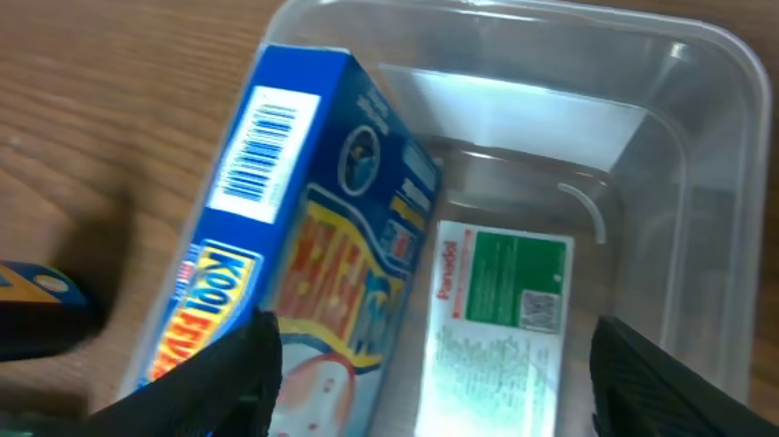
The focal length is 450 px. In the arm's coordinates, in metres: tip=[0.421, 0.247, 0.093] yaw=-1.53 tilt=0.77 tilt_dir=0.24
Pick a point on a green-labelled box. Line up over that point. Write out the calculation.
Green-labelled box: at (495, 315)
Going straight down, the gripper lands at: (472, 345)
Gap right in the picture: about 0.009 m
Gap up in the picture: about 0.011 m
Picture right, in the arm's axes = (cos(yaw), sin(yaw)) = (cos(-1.53), sin(-1.53)) = (0.041, -0.999)
Picture up, in the arm's axes = (-sin(yaw), cos(yaw)) = (0.999, 0.041)
Move = gap right * picture right + gap up * picture up = 0.009 * (0.041, -0.999) + 0.011 * (0.999, 0.041) = (0.011, -0.009) m
Target = tip + move = (0.421, 0.247) + (0.011, -0.009) = (0.432, 0.238) m
Distance to move = sqrt(0.011^2 + (-0.009)^2) = 0.014 m
Already lined up (within 0.02 m)? 0.014 < 0.02, so yes
